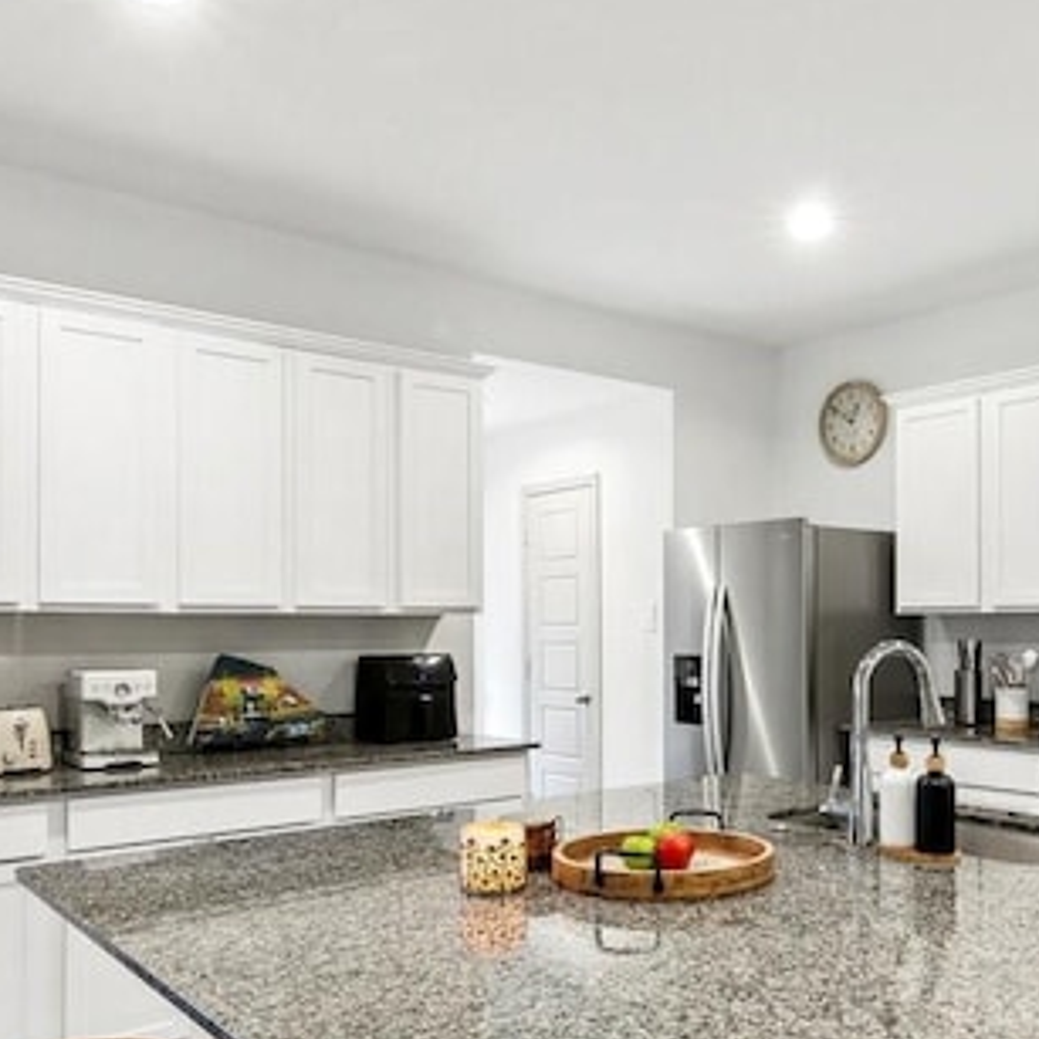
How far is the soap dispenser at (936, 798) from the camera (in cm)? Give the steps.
Endpoints: (936, 738), (936, 857)
Physical size ≈ 20.4 cm
Size in the image = 857 − 738 = 119 px
Focal length ≈ 1130 px
Distance = focal length × physical size ÷ size in the image = 1130 × 20.4 ÷ 119 = 193.7 cm
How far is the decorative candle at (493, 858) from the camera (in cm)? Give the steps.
Endpoints: (493, 819), (493, 896)
Physical size ≈ 12.1 cm
Size in the image = 896 − 819 = 77 px
Distance = focal length × physical size ÷ size in the image = 1130 × 12.1 ÷ 77 = 177.6 cm
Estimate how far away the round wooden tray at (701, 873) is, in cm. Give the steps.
Endpoints: (550, 872), (776, 860)
Physical size ≈ 35.3 cm
Size in the image = √((776 − 550)² + (872 − 860)²) = 226 px
Distance = focal length × physical size ÷ size in the image = 1130 × 35.3 ÷ 226 = 176.5 cm
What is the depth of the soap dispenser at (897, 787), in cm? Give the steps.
Endpoints: (899, 735), (893, 851)
Physical size ≈ 20.6 cm
Size in the image = √((899 − 893)² + (851 − 735)²) = 116 px
Distance = focal length × physical size ÷ size in the image = 1130 × 20.6 ÷ 116 = 200.7 cm
